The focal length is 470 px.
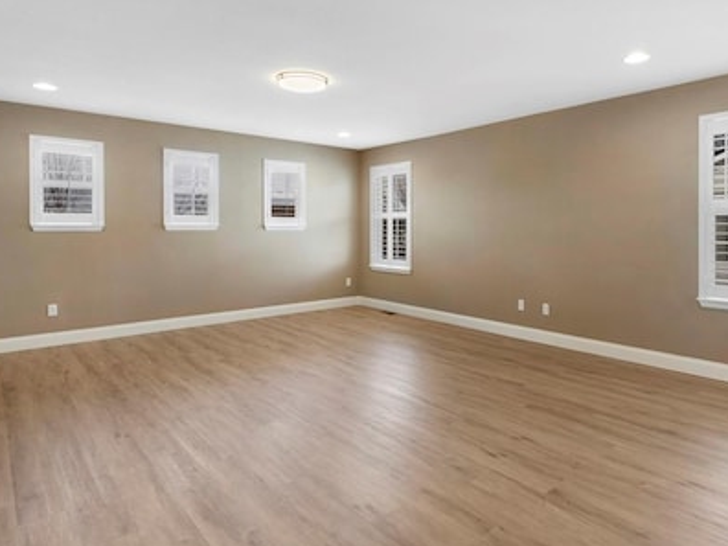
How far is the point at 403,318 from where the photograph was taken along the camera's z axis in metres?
6.60

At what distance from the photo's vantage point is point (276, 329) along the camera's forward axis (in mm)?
6053

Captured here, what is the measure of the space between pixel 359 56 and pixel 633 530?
126 inches

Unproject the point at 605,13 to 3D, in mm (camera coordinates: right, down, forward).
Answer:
(1421, -1521, 2493)

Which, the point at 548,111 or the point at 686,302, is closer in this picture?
the point at 686,302

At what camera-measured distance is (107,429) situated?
329 centimetres

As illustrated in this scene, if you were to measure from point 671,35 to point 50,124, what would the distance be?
5.87 m

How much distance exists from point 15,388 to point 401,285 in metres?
4.42

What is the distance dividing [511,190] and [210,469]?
13.5 feet

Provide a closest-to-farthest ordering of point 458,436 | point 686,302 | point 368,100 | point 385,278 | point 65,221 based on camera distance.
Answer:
point 458,436 < point 686,302 < point 368,100 < point 65,221 < point 385,278

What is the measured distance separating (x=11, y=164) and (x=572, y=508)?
229 inches

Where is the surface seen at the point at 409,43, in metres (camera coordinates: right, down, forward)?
(0.32, -1.57, 3.06)

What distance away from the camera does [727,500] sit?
84.2 inches

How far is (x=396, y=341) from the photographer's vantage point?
537cm

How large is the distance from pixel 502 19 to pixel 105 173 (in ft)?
15.7

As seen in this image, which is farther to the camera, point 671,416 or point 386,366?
point 386,366

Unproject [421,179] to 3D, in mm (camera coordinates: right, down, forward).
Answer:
(846, -1344, 6518)

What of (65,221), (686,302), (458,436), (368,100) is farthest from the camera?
(65,221)

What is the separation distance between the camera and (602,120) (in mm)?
4310

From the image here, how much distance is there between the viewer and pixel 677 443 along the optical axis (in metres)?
2.70

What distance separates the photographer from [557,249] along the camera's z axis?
484 cm

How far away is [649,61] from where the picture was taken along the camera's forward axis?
10.5ft
